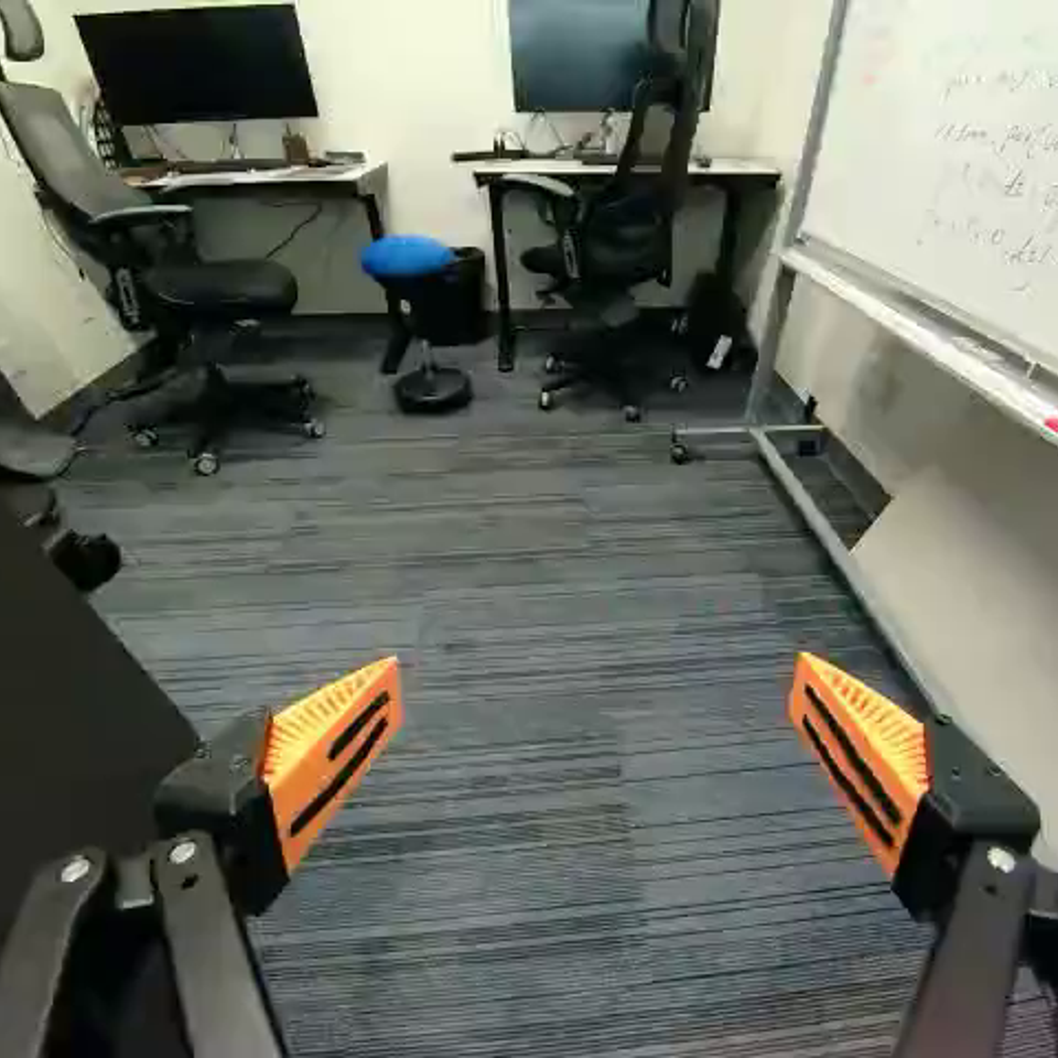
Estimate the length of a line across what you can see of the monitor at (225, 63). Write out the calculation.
Physical span ≈ 79.7 cm
Endpoints: (93, 69), (305, 60)
Span in the image = sqrt((305 - 93)^2 + (69 - 60)^2) = 212 px
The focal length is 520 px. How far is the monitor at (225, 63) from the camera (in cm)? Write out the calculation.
Depth = focal length * physical span / span in the image = 520 * 79.7 / 212 = 195.5 cm
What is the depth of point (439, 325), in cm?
261.5
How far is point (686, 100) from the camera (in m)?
1.542
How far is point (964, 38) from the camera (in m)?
0.846
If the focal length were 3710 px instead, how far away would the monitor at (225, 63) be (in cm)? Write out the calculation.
Depth = focal length * physical span / span in the image = 3710 * 79.7 / 212 = 1394.8 cm
